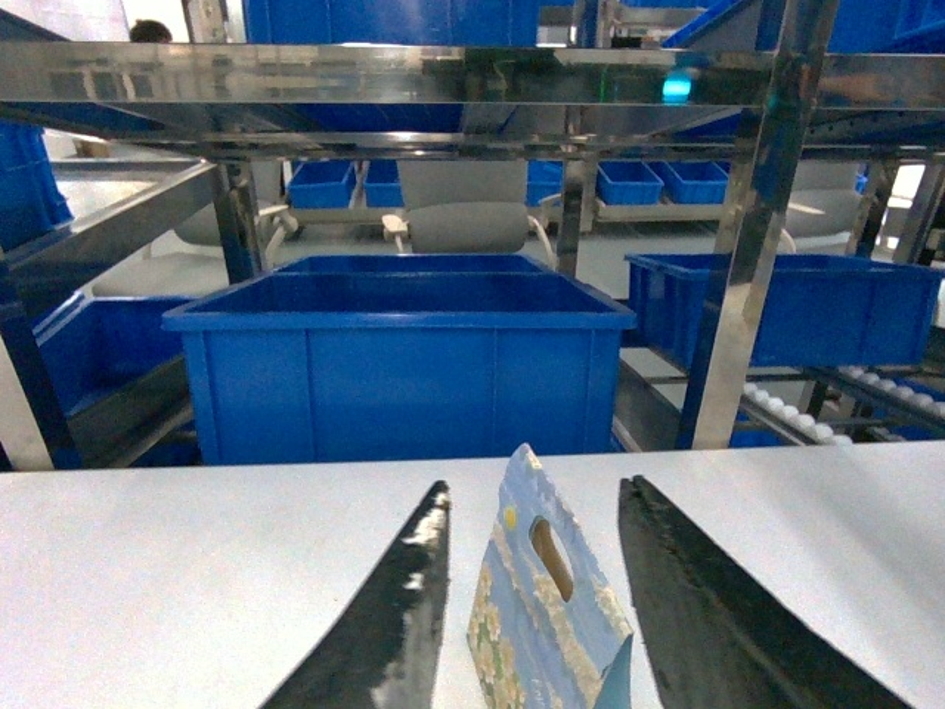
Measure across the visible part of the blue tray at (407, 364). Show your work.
Actual size ~ 43.2 cm
Endpoints: (189, 370), (617, 359)
Size in the image = sqrt((617 - 189)**2 + (370 - 359)**2) = 428 px
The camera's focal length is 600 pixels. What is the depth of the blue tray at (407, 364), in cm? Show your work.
Distance = focal length * actual size / size in the image = 600 * 43.2 / 428 = 60.6 cm
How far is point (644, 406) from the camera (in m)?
0.752
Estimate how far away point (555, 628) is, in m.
0.272
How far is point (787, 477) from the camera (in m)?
0.549
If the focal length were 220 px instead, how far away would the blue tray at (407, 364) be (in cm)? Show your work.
Distance = focal length * actual size / size in the image = 220 * 43.2 / 428 = 22.2 cm
